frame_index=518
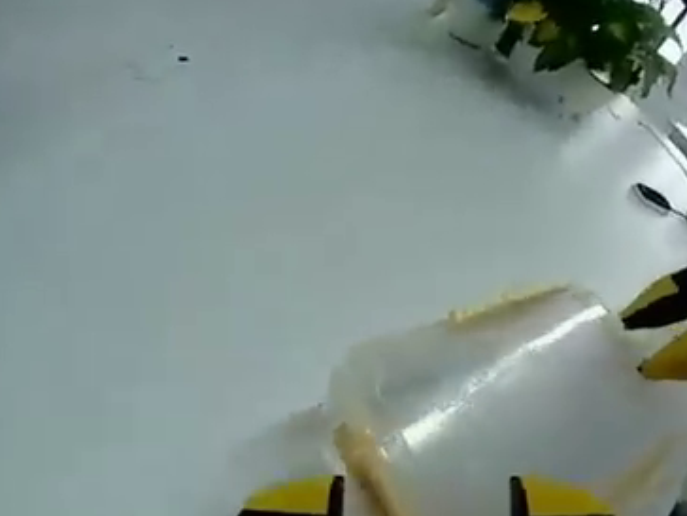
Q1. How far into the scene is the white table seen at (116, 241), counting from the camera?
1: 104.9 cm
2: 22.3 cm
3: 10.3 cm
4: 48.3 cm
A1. 2

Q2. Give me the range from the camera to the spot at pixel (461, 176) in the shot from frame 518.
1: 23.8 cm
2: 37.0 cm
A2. 2

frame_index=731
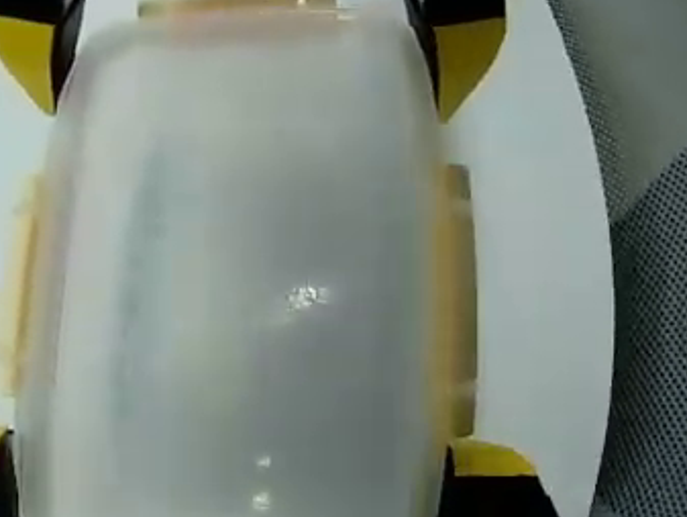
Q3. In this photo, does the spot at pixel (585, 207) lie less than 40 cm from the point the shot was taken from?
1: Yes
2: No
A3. 1

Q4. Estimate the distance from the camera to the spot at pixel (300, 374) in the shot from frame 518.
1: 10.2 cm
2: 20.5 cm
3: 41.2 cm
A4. 2

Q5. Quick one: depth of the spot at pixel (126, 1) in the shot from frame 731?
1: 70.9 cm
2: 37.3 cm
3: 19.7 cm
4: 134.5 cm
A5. 3

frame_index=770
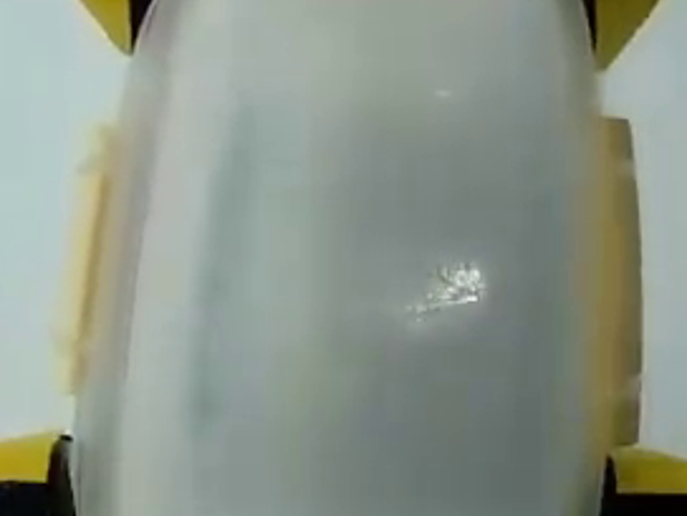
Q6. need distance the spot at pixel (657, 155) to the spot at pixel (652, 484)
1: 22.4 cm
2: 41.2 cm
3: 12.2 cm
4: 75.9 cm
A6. 3

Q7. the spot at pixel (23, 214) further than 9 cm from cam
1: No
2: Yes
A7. 2

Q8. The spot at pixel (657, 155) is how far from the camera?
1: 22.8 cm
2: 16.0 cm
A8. 2

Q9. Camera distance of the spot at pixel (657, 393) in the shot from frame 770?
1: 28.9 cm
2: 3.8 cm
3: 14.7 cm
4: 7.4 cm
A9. 3

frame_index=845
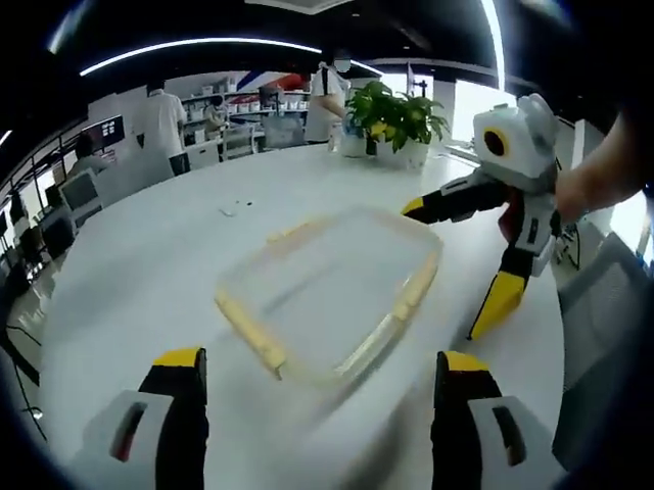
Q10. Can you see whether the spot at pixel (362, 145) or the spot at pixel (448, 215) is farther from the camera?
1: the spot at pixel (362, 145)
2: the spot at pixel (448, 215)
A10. 1

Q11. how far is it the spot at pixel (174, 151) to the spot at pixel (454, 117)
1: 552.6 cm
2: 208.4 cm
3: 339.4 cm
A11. 1

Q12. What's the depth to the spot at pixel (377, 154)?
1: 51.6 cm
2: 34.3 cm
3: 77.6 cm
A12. 3

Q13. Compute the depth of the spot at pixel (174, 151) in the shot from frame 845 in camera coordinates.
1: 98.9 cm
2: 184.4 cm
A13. 2

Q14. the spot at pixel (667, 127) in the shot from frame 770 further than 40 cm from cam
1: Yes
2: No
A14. 2

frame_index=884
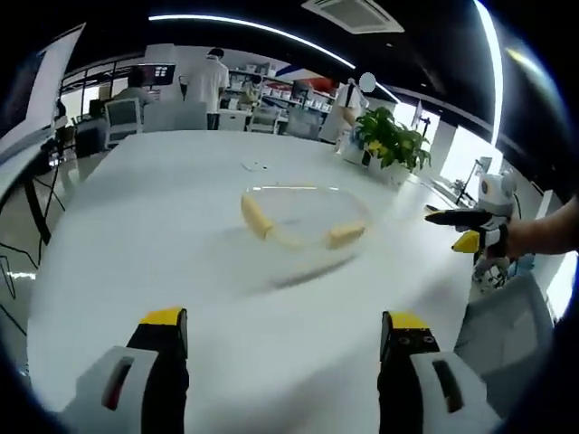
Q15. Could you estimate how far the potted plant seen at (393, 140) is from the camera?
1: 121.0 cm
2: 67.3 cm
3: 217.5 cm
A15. 2

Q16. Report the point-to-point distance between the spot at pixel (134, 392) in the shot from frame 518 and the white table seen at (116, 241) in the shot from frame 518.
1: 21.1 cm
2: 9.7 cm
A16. 2

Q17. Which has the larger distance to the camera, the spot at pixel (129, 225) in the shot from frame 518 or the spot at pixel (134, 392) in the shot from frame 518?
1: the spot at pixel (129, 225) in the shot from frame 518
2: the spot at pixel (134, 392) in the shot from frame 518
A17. 1

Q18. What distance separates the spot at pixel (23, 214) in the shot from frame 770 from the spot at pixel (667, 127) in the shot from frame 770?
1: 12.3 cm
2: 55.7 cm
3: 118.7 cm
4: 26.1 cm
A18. 4

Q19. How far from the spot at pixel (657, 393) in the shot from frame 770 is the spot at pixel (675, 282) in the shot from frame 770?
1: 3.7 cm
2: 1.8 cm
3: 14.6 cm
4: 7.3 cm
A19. 1

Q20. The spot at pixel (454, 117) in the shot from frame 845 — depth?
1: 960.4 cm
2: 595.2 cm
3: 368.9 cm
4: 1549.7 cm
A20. 3

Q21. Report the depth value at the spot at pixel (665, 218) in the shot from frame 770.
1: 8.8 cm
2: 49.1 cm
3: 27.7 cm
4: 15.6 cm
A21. 4

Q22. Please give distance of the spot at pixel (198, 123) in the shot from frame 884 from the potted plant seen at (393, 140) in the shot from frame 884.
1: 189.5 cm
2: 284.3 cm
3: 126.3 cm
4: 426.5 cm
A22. 3

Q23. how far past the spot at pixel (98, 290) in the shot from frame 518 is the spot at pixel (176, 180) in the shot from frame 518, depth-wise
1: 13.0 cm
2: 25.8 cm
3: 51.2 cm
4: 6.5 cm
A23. 4

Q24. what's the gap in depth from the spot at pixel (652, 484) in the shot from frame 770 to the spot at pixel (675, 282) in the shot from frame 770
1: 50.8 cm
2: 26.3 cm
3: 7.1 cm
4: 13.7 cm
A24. 3

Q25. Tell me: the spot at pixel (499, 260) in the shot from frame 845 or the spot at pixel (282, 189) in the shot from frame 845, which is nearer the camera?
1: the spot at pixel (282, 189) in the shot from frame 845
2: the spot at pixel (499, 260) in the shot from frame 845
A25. 2

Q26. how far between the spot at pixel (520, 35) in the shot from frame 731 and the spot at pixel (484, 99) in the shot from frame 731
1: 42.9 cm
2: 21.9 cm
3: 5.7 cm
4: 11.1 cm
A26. 3

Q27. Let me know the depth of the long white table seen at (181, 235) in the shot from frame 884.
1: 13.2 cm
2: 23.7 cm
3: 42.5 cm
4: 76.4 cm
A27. 2

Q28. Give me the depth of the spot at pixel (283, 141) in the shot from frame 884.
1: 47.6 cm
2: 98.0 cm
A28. 2

